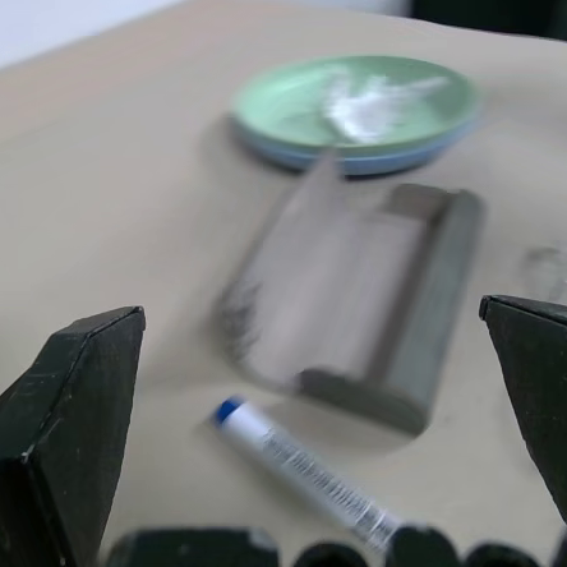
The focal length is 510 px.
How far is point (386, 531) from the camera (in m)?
0.155
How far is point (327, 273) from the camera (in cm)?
25.5
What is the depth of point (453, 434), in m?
0.195
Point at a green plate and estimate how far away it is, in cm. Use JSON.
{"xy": [279, 106], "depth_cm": 38.6}
